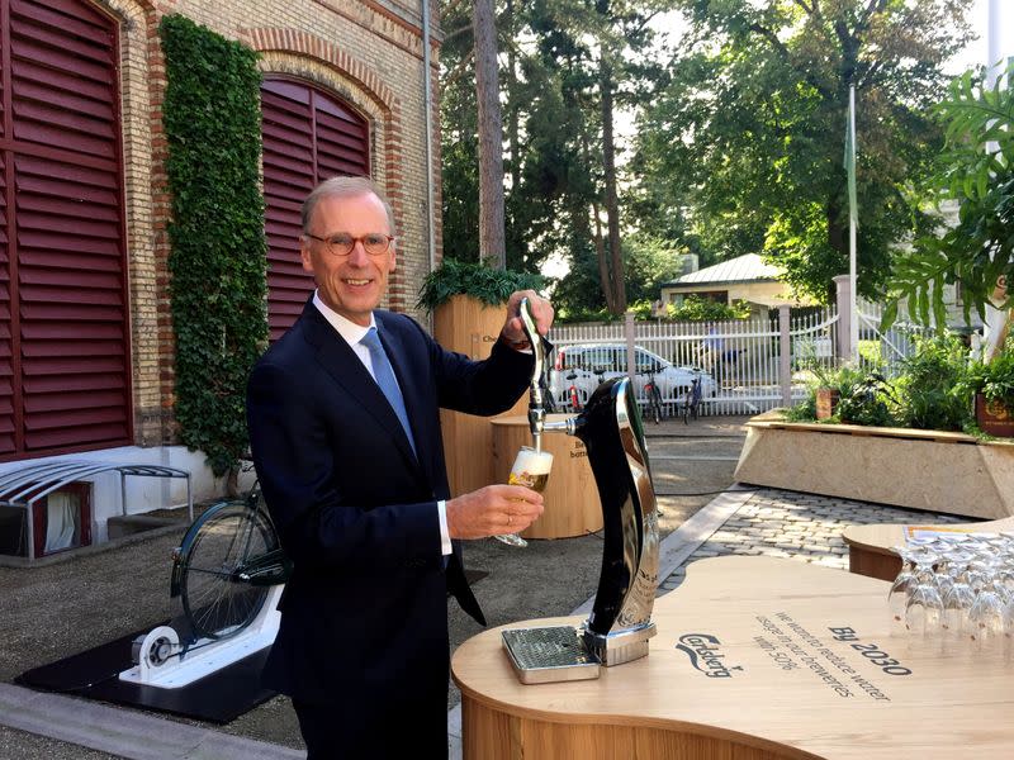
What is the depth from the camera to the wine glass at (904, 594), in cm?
213.7
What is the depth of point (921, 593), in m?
2.053
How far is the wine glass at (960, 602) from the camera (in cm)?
202.3
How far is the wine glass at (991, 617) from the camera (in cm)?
199.6
